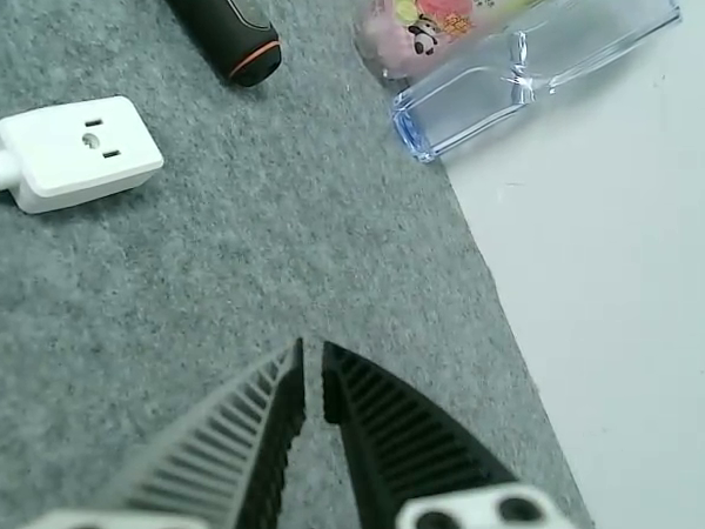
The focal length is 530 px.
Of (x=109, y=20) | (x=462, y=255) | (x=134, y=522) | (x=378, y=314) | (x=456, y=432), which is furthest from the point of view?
(x=462, y=255)

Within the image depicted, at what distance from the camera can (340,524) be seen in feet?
0.773

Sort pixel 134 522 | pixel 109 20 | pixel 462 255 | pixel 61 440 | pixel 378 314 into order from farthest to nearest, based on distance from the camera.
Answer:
pixel 462 255, pixel 378 314, pixel 109 20, pixel 61 440, pixel 134 522

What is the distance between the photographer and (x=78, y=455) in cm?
16.5

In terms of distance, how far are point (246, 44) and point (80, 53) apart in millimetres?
79

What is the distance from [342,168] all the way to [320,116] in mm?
38

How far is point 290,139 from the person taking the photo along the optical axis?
316 millimetres

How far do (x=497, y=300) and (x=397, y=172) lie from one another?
0.503ft

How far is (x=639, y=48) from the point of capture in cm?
39.3

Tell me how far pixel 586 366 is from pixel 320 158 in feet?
0.965

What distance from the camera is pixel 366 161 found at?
376 mm

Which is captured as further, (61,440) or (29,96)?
(29,96)

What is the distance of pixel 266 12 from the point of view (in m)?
0.345

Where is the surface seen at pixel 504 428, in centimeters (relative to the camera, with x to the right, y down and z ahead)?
(11.3, 12.1, 39.3)

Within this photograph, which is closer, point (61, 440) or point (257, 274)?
point (61, 440)

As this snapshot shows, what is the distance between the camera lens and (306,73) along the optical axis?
0.356 meters

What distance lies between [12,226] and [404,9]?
321mm

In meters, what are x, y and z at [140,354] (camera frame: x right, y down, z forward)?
(-0.077, 0.033, 0.193)

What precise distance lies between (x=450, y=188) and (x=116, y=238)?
336mm

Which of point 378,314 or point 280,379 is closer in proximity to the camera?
point 280,379

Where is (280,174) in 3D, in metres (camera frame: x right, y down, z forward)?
(-0.040, -0.050, 0.295)

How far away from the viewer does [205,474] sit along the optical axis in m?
0.084

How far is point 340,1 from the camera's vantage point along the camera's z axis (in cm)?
43.7
